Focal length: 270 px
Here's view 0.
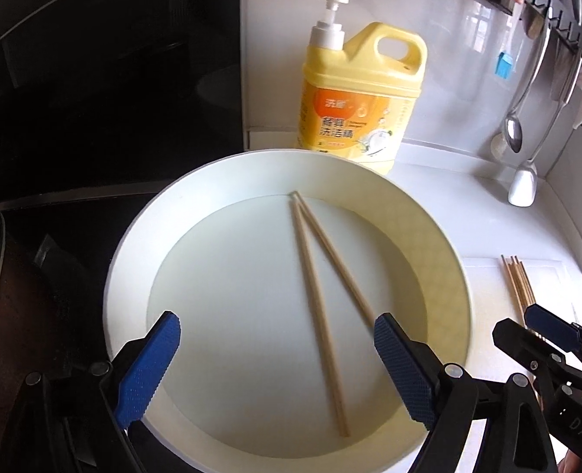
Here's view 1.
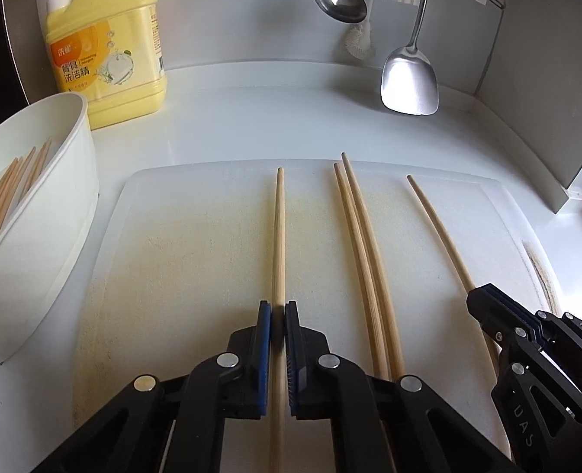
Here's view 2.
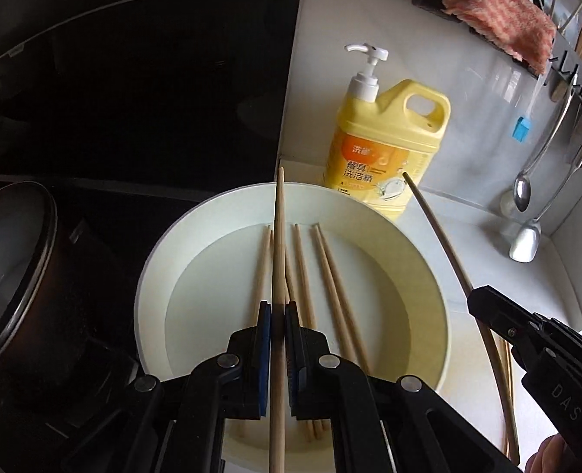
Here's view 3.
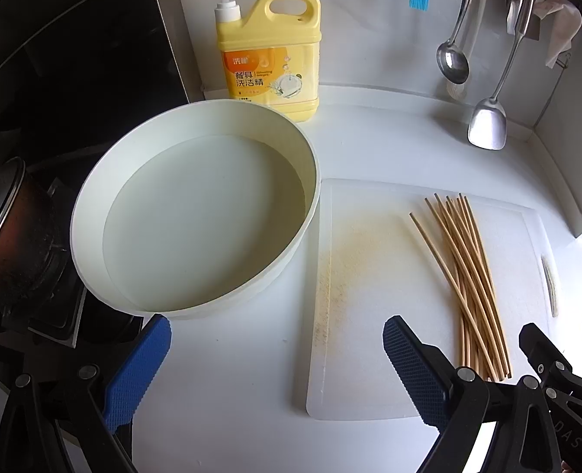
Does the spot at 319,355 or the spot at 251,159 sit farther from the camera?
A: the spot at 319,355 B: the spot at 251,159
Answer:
B
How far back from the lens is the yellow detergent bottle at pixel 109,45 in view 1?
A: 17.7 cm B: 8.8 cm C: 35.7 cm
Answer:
A
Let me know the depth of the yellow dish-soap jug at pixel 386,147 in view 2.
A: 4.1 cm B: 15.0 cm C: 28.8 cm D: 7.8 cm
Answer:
C
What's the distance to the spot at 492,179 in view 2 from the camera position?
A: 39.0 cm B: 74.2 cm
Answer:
A
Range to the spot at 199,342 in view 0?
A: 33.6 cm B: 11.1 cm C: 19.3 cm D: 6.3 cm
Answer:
C
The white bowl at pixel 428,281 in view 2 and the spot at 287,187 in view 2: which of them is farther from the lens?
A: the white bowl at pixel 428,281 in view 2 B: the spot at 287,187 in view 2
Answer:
B
